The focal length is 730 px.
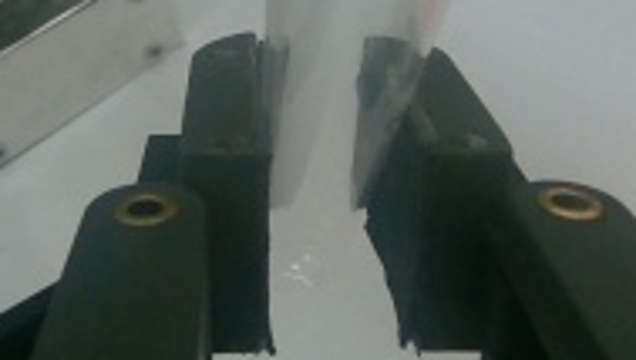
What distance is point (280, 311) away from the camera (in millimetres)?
225

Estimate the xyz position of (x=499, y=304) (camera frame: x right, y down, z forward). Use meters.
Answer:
(0.019, 0.013, 0.082)

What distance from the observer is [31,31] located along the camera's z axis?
23.4 centimetres

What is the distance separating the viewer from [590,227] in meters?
0.074

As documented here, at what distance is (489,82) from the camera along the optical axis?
0.269 m

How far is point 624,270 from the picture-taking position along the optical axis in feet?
0.222

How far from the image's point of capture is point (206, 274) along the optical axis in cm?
6.6

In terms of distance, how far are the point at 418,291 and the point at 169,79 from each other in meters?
0.212

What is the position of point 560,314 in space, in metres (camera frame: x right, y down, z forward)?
(0.020, 0.011, 0.065)

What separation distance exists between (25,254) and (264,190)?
18.6 centimetres

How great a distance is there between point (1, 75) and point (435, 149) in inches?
7.76

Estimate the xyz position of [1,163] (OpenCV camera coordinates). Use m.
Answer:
(-0.114, -0.006, 0.257)

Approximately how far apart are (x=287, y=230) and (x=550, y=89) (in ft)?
0.638

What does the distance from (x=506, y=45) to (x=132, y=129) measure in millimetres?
144

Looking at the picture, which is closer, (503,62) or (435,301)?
(435,301)

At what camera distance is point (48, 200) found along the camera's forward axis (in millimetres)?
251

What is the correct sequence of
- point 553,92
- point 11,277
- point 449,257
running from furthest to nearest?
1. point 553,92
2. point 11,277
3. point 449,257

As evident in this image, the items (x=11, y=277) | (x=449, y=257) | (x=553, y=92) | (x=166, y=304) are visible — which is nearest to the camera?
(x=166, y=304)

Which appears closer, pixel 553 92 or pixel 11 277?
pixel 11 277

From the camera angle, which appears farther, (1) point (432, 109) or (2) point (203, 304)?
(1) point (432, 109)

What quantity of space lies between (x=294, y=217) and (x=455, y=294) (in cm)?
2.2

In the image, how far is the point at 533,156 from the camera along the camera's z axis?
0.824 feet

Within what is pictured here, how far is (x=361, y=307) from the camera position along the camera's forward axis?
22.4 cm
